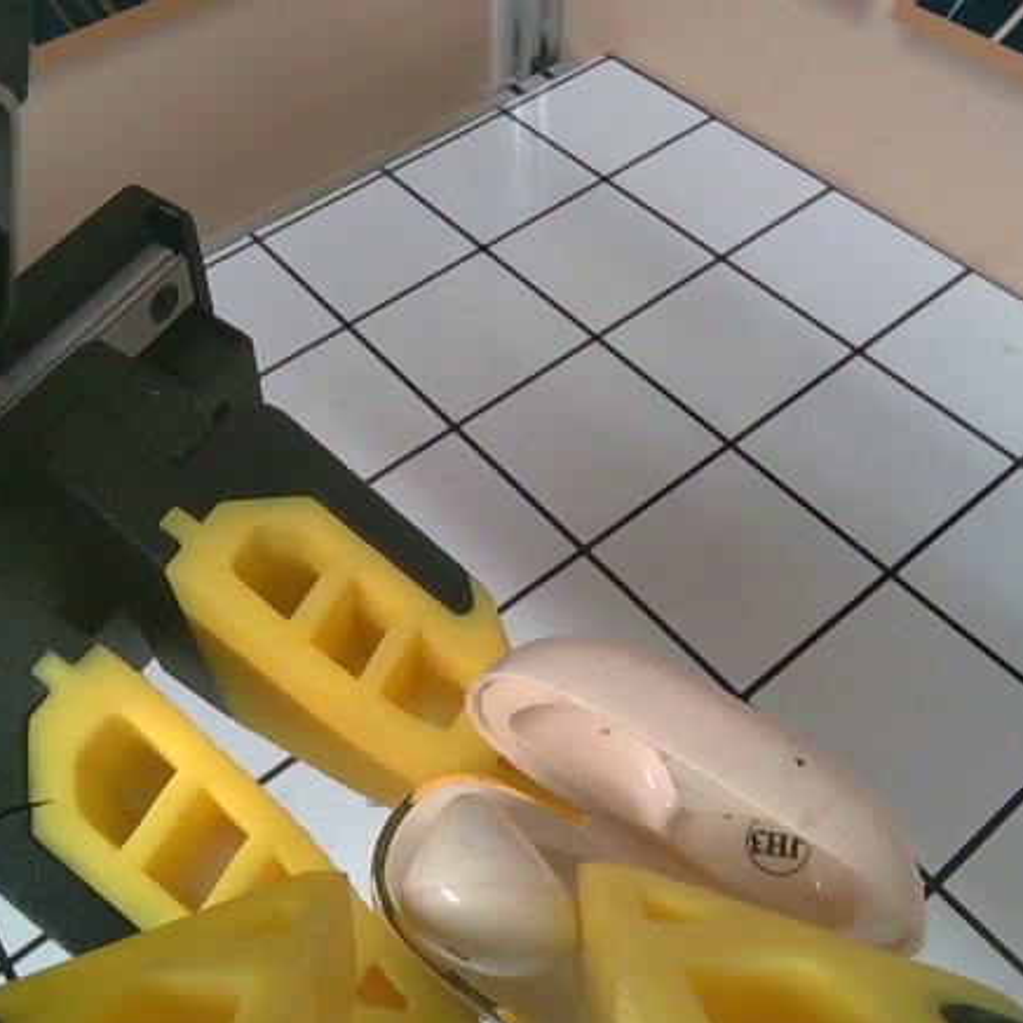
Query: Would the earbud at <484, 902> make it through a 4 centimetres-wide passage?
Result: Yes.
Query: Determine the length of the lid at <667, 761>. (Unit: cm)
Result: 4.8 centimetres.
